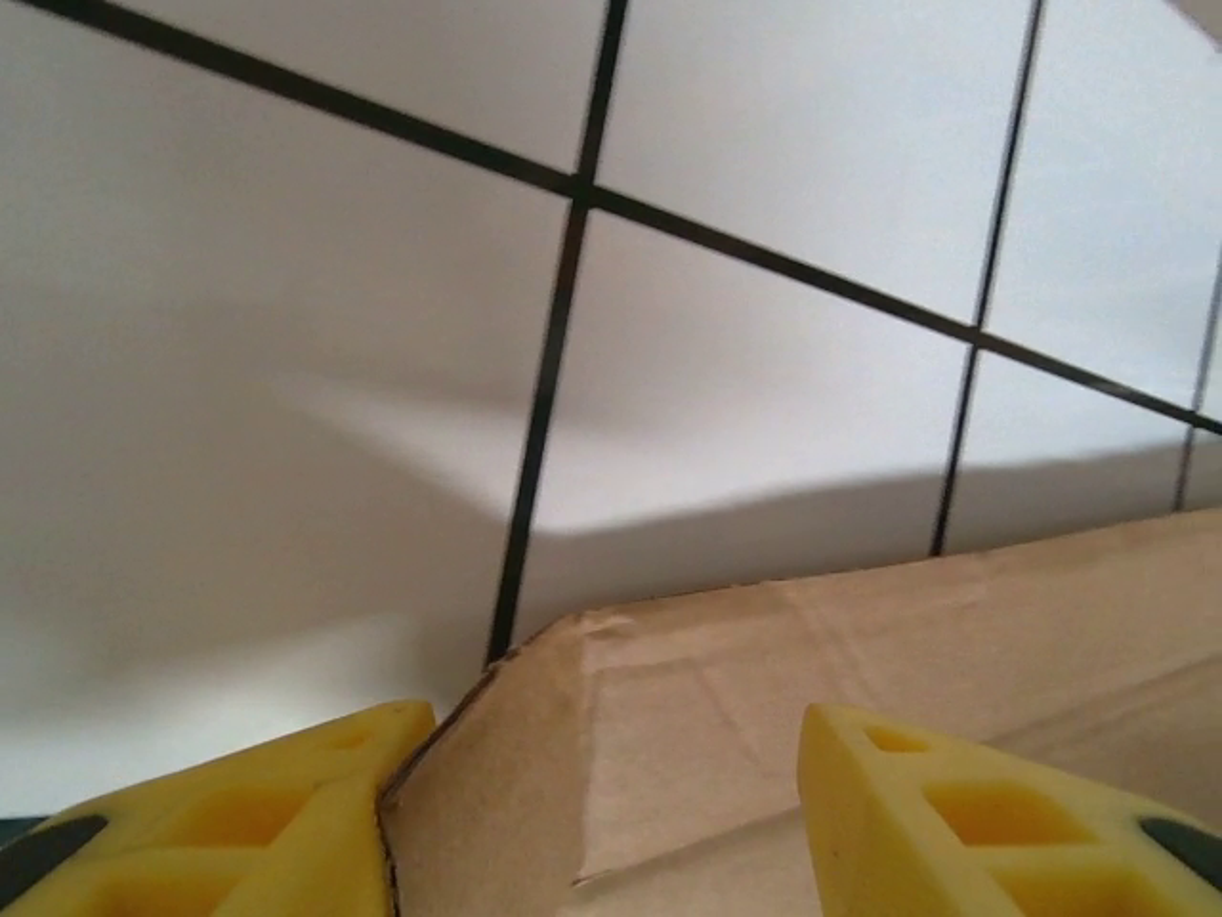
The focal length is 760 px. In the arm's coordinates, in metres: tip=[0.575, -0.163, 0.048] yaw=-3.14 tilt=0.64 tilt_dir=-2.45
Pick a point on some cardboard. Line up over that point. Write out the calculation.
Cardboard: pixel (608, 778)
Going straight down, the gripper lands at: (530, 673)
Error right in the picture ≈ 0.014 m
Error up in the picture ≈ -0.022 m
Picture right, in the arm's axes = (cos(yaw), sin(yaw)) = (cos(-3.14), sin(-3.14)) = (-1.000, -0.002)
Picture up, in the arm's axes = (-sin(yaw), cos(yaw)) = (0.002, -1.000)
Move = error right × picture right + error up × picture up = 0.014 × (-1.000, -0.002) + (-0.022) × (0.002, -1.000) = (-0.014, 0.022) m
Goal = tip + move = (0.575, -0.163) + (-0.014, 0.022) = (0.561, -0.141) m
Distance to move = √((-0.014)² + 0.022²) = 0.026 m
Lined up already (within 0.02 m)? 0.026 ≥ 0.02, so no
